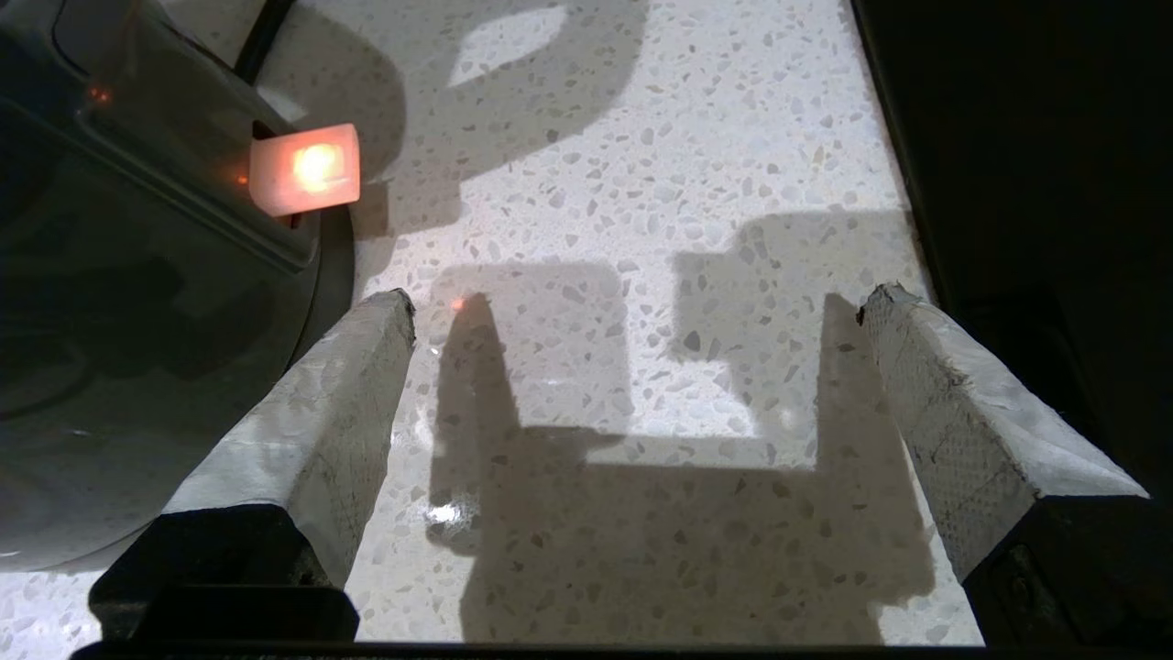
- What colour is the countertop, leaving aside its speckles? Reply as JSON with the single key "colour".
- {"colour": "white"}
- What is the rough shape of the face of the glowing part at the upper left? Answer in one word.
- Rectangular
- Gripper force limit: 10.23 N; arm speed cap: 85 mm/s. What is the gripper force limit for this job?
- 10.23 N
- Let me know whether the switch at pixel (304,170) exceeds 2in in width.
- no
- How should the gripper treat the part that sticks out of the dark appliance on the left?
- Press it gently, without forcing it.
